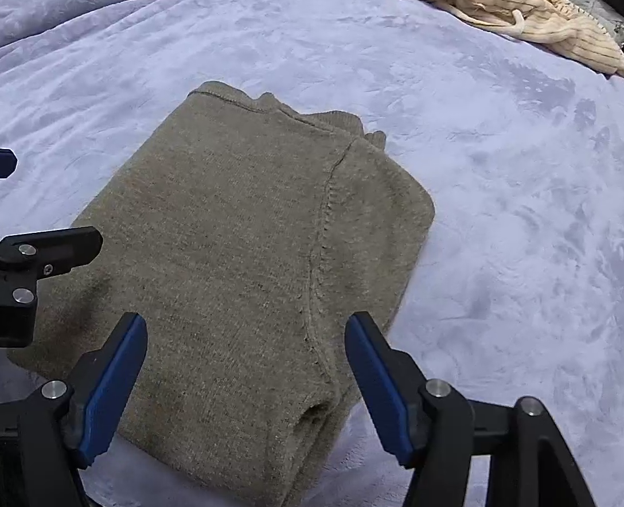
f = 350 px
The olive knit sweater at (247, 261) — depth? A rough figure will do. around 20 centimeters
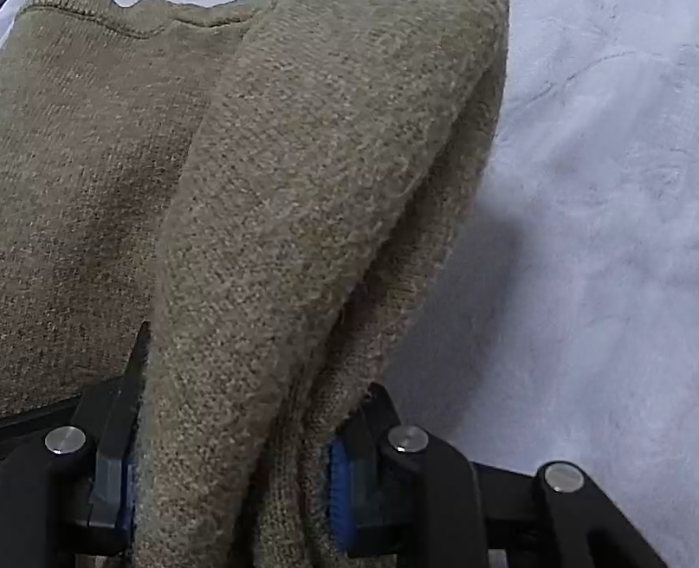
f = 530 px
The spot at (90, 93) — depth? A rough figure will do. around 17 centimeters
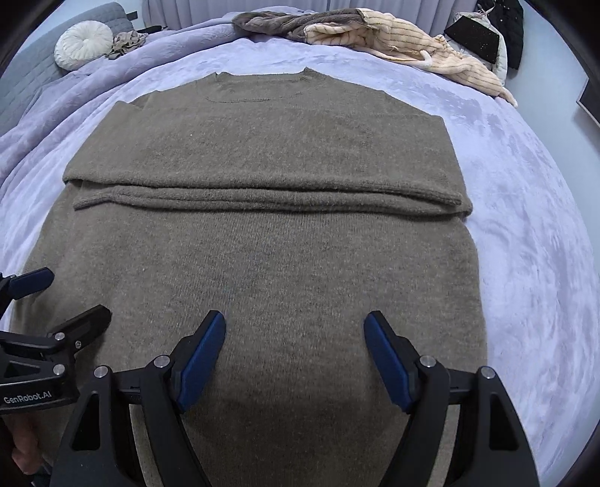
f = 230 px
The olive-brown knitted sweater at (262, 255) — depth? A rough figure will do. around 13 centimeters
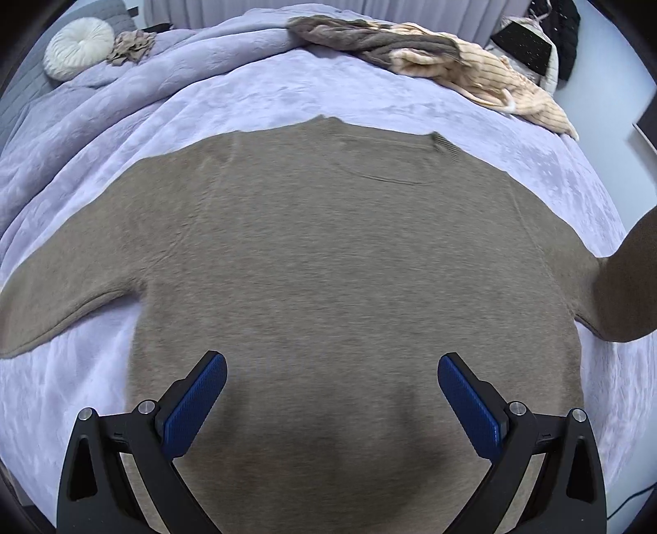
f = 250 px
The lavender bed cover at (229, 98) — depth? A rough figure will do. around 26 centimeters
